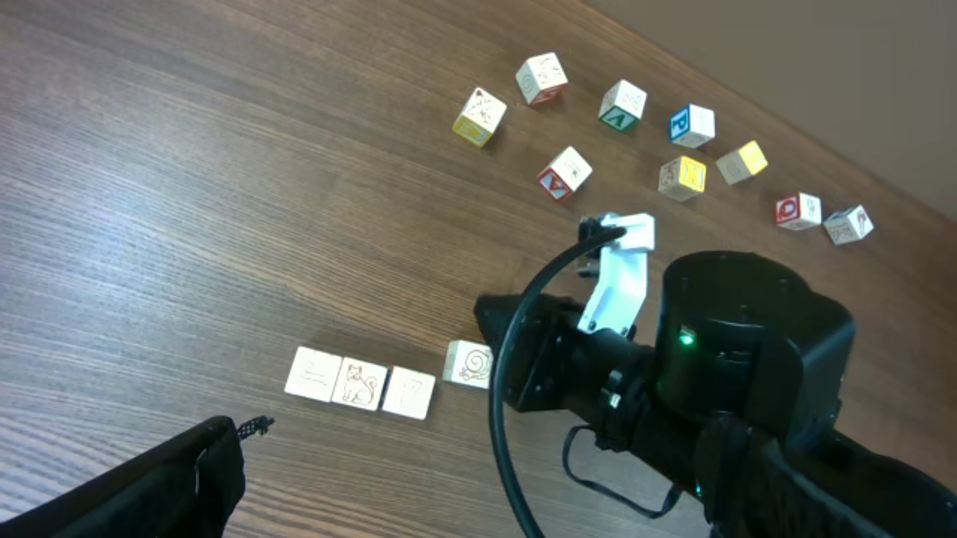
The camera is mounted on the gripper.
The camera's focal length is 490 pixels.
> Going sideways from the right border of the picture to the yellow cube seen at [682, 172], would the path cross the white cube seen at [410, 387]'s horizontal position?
no
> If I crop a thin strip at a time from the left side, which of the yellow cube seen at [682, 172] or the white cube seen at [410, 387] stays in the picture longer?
the yellow cube
